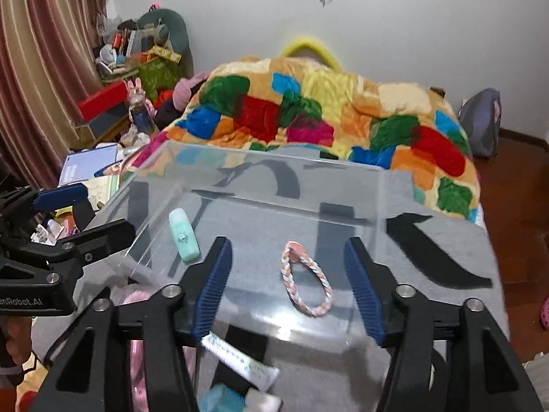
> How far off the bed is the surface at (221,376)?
0.0 inches
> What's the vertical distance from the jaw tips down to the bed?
4.1 inches
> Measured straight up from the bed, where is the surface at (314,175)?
2.2 inches
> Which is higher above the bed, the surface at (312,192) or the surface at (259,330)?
The surface at (312,192)
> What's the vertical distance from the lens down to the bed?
8.5 inches
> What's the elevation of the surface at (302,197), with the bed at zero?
0.9 inches
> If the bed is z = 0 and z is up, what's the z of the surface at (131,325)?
5.6 inches
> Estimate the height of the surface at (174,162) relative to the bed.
2.0 inches
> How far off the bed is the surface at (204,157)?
2.5 inches
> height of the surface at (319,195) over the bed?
1.1 inches
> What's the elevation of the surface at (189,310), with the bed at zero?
5.6 inches
